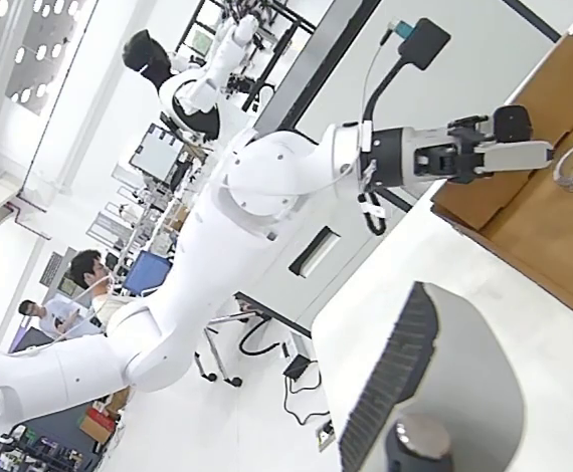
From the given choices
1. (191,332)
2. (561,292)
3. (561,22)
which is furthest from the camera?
(561,22)

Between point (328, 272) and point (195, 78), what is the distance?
118.8cm

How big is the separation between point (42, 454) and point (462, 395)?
16.768 ft

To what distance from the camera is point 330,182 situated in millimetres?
506

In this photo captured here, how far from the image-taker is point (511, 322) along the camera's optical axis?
492 millimetres

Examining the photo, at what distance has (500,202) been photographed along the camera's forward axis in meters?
0.596

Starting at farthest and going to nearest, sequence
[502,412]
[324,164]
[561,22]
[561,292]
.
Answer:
[561,22]
[324,164]
[561,292]
[502,412]

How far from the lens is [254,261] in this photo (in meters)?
0.574

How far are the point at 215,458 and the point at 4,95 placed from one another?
5487 mm

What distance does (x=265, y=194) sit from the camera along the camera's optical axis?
0.518 metres

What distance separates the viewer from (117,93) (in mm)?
5877

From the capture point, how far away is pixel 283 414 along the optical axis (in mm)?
2238

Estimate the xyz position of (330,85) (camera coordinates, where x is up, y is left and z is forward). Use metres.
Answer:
(0.270, -0.067, 0.949)

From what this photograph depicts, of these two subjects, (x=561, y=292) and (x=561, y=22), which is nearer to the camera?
(x=561, y=292)

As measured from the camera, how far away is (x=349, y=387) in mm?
658

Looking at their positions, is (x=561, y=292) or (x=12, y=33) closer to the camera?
(x=561, y=292)

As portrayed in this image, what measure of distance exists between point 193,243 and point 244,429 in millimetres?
2192

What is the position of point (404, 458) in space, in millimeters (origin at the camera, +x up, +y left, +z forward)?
(-34, -18, 75)

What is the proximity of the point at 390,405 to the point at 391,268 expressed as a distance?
2.161 feet

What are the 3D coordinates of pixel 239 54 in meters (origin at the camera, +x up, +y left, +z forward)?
(0.653, 0.189, 1.839)

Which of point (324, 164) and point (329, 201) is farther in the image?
point (329, 201)

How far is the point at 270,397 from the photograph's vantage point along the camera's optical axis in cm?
244.7

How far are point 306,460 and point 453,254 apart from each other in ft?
5.024
